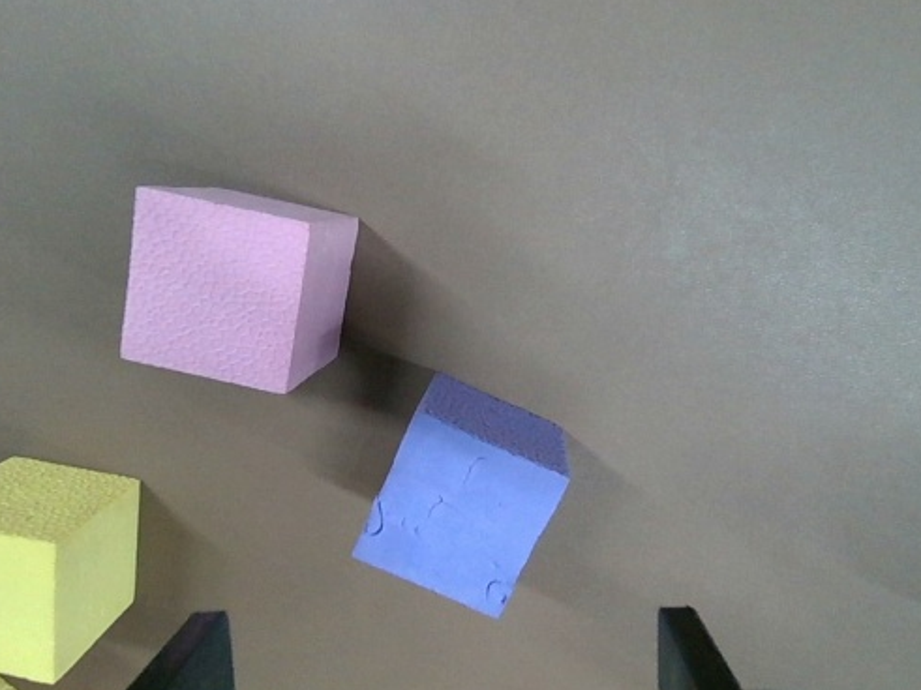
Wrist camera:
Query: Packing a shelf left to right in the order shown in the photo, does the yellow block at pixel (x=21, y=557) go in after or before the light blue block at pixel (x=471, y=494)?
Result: before
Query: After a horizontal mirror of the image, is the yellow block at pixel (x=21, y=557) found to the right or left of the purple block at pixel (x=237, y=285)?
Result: right
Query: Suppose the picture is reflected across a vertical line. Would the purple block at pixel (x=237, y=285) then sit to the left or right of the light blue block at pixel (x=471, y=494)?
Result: right
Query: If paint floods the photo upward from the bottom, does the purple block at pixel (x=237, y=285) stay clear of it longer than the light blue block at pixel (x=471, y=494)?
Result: yes
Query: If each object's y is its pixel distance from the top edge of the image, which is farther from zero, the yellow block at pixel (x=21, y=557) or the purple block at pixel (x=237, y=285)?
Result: the yellow block
